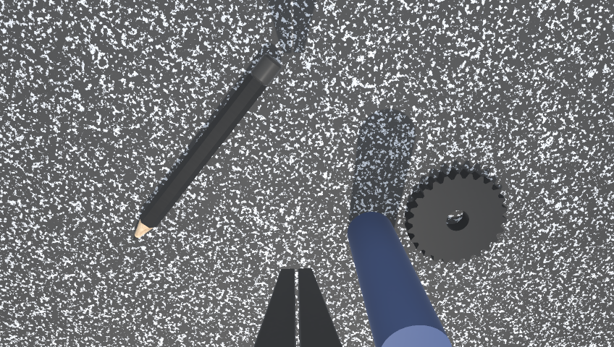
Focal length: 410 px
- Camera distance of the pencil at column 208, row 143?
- approximately 18.1cm
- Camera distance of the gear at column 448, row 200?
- approximately 19.6cm
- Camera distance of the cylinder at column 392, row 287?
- approximately 14.6cm
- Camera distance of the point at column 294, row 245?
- approximately 21.0cm
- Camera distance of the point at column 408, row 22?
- approximately 17.5cm
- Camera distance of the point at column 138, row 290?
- approximately 21.6cm
